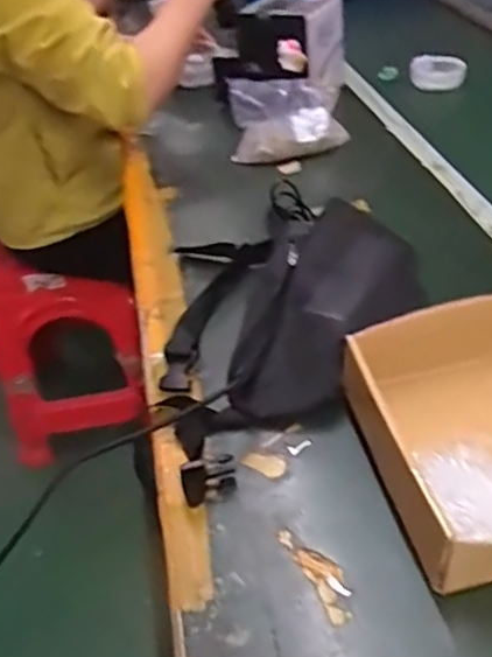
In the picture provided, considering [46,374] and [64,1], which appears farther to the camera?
[46,374]

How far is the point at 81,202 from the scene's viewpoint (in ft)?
3.610

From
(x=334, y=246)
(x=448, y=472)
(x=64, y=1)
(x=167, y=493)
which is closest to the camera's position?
(x=448, y=472)

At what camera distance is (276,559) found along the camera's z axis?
0.450m

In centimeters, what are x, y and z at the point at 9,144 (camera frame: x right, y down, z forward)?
(-37.3, -28.9, 107.0)

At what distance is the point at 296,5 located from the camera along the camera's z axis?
1011 mm

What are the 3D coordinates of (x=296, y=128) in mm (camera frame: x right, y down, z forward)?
(71, -273, 926)

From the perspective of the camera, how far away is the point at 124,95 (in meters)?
0.959

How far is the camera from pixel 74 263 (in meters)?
1.217

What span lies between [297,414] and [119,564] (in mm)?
771

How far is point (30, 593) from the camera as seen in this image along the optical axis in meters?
1.130

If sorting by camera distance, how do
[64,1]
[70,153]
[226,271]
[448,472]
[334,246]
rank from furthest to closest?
[70,153] > [64,1] > [226,271] > [334,246] > [448,472]

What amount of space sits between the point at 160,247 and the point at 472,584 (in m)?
0.527

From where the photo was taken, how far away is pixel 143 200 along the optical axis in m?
0.938

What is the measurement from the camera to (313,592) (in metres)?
0.430

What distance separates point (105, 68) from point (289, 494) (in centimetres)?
69.5

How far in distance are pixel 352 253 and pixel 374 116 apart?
49.3 cm

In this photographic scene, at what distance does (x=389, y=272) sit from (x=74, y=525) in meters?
0.854

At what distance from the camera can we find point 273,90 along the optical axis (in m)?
0.942

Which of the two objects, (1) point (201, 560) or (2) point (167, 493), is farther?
(2) point (167, 493)

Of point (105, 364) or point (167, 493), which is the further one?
point (105, 364)

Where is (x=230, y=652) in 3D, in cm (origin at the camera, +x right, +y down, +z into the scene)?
(-1.0, 20.5, 40.3)
